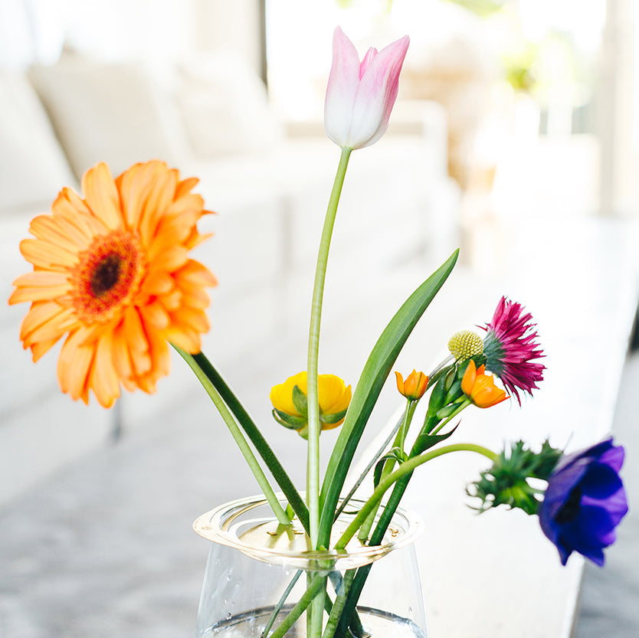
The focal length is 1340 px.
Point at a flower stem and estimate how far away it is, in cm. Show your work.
Position in the image: (312, 354)
Edges: (312, 547), (343, 148)
Size in the image = sqrt((343 - 312)^2 + (547 - 148)^2) = 400 px
Real size: about 19.7 cm
Depth = focal length * real size / size in the image = 1340 * 19.7 / 400 = 66.0 cm
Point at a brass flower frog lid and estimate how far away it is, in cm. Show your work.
Position in the image: (294, 540)
Edges: (193, 526), (414, 540)
Size in the image = sqrt((414 - 193)^2 + (540 - 526)^2) = 221 px
Real size: about 11.5 cm
Depth = focal length * real size / size in the image = 1340 * 11.5 / 221 = 69.7 cm
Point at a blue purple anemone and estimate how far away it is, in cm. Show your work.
Position in the image: (585, 501)
Edges: (564, 564), (602, 441)
Size in the image = sqrt((602 - 564)^2 + (564 - 441)^2) = 129 px
Real size: about 5.5 cm
Depth = focal length * real size / size in the image = 1340 * 5.5 / 129 = 57.1 cm
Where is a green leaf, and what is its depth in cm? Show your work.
Position in the image: (374, 389)
Edges: (319, 538), (454, 251)
Size in the image = sqrt((454 - 319)^2 + (538 - 251)^2) = 317 px
Real size: about 15.7 cm
Depth = focal length * real size / size in the image = 1340 * 15.7 / 317 = 66.4 cm
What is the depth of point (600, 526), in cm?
57.7
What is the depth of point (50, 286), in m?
0.635
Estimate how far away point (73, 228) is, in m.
0.636
